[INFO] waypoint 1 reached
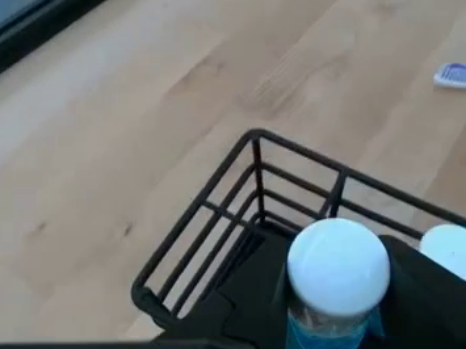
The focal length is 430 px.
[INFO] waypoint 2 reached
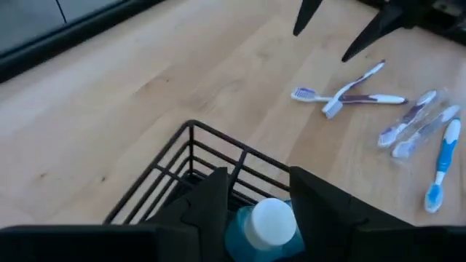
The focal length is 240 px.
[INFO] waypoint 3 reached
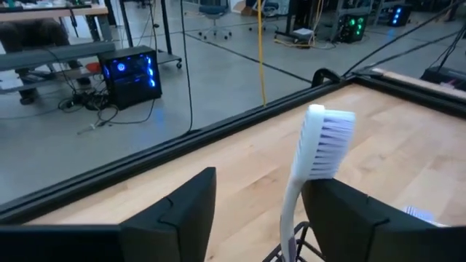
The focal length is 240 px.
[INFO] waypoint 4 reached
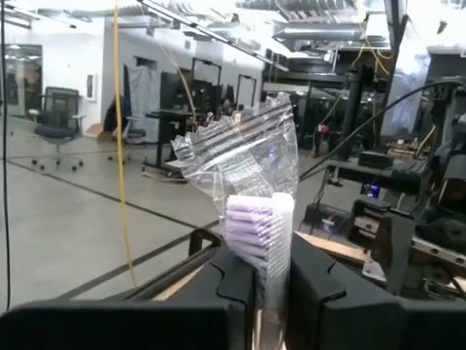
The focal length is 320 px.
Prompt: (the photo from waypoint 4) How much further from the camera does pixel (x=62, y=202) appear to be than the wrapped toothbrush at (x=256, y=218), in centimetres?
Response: 307.9 cm

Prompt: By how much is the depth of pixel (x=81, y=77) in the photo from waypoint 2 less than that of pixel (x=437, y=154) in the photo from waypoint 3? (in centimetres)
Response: 12.2 cm

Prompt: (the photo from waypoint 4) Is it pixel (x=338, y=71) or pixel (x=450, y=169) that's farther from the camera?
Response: pixel (x=338, y=71)

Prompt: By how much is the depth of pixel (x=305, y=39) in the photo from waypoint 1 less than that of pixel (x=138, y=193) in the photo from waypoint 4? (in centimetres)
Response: 342.5 cm

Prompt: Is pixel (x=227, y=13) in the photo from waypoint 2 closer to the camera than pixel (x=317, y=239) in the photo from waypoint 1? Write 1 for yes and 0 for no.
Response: 0

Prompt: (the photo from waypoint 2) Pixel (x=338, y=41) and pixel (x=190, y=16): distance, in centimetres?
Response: 25.3 cm

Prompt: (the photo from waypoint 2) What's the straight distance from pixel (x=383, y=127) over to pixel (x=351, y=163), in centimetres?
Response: 8.3 cm

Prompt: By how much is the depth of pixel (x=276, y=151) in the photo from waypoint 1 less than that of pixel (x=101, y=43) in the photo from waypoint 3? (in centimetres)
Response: 193.6 cm

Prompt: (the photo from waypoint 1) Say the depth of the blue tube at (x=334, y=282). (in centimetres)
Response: 8.8 cm

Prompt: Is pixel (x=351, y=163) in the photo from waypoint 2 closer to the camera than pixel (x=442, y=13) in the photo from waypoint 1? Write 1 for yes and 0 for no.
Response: 1

